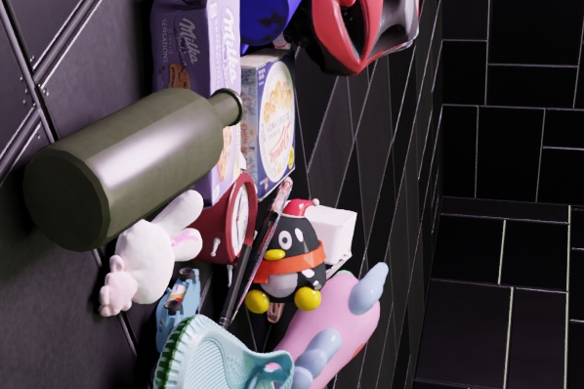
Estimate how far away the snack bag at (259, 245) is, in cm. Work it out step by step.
Edge pixels: (288, 176), (223, 327)
Physical span ≈ 17.2 cm
Span in the image = sqrt((288 - 223)^2 + (327 - 176)^2) = 164 px
Focal length ≈ 900 px
Distance from the camera = focal length * physical span / span in the image = 900 * 17.2 / 164 = 94.4 cm
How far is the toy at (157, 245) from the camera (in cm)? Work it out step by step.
Edge pixels: (201, 195), (99, 313)
Physical span ≈ 12.3 cm
Span in the image = sqrt((201 - 99)^2 + (313 - 195)^2) = 156 px
Distance from the camera = focal length * physical span / span in the image = 900 * 12.3 / 156 = 71.0 cm
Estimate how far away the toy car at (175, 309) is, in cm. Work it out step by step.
Edge pixels: (199, 273), (155, 343)
Physical span ≈ 7.4 cm
Span in the image = sqrt((199 - 155)^2 + (343 - 273)^2) = 83 px
Distance from the camera = focal length * physical span / span in the image = 900 * 7.4 / 83 = 80.2 cm
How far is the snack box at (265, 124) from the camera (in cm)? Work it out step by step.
Edge pixels: (267, 50), (267, 195)
Physical span ≈ 15.9 cm
Span in the image = 195 - 50 = 145 px
Distance from the camera = focal length * physical span / span in the image = 900 * 15.9 / 145 = 98.7 cm
